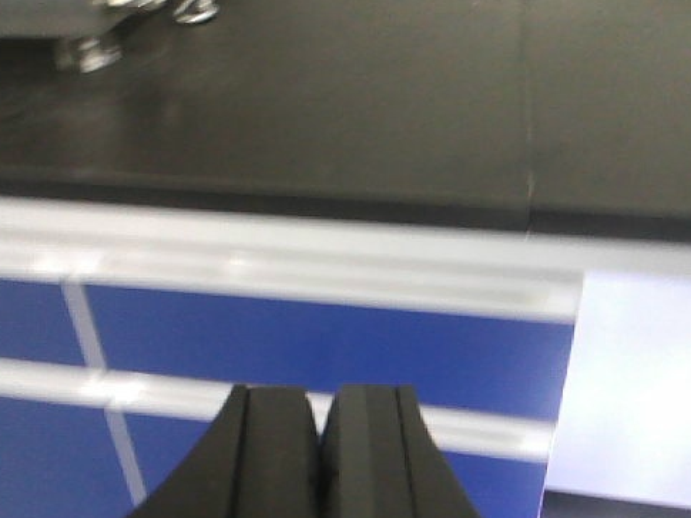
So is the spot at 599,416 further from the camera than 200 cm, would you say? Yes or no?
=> No.
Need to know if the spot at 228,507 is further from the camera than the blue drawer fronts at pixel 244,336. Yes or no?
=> No.
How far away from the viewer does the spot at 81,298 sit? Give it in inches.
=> 23.1 in from the camera.
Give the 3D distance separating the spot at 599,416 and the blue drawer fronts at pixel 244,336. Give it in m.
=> Roughly 0.800 m.
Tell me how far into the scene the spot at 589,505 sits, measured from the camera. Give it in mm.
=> It's about 1274 mm away.
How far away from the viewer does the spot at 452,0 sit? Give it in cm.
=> Maybe 72.7 cm.
